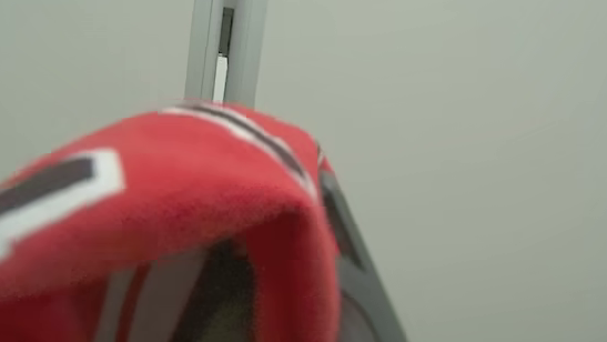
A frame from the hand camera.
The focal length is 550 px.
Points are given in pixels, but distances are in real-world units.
Query: Measure the straight-line distance from point [407, 34] to point [446, 323].
Result: About 38.3 cm
Query: Measure the straight-line distance from point [251, 94] to point [431, 7].
Result: About 23.5 cm
Query: Measure the straight-line distance from point [201, 68] to point [573, 114].
Result: About 48.1 cm
Query: depth from camera for point [431, 7]
Result: About 63.3 cm
Query: Between point [573, 114] and point [201, 68], what's closest to the camera?
Result: Point [201, 68]
Query: Is point [407, 34] in front of point [446, 323], as seen from the camera?
Result: Yes
Query: Depth reading at point [378, 162]?
Result: About 65.9 cm
